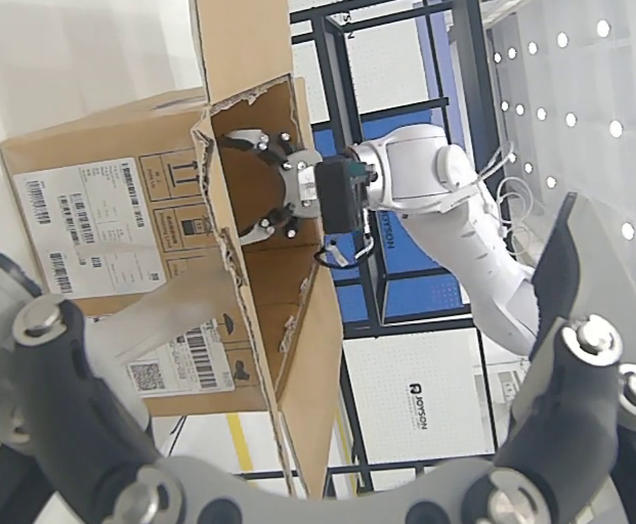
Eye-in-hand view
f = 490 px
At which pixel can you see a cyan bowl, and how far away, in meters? I'd need a view that shows the cyan bowl, and this one doesn't.
Which is the closer of the two, the point at column 320, row 451 or the point at column 519, row 139? The point at column 320, row 451.
Can you estimate how far the point at column 575, row 57 is from the point at column 575, row 16? 0.46m.
At which pixel can you see the box, and how far away, in meters? column 110, row 204, 0.34m
